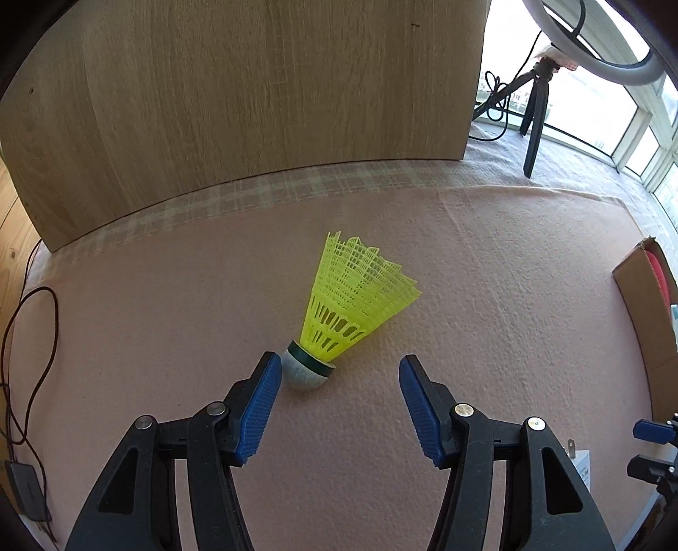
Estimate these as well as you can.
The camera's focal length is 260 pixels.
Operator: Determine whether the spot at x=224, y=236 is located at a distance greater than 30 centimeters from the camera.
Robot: no
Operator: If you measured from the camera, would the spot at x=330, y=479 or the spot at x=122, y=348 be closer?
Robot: The spot at x=330, y=479 is in front.
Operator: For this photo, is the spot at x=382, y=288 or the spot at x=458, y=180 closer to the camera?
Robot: That would be the spot at x=382, y=288.
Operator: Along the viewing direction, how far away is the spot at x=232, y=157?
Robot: Estimated at 20.6 centimeters.
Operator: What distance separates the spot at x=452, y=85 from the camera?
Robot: The depth is 18.7 centimeters.
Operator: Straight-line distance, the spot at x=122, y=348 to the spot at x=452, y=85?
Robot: roughly 37.9 centimeters
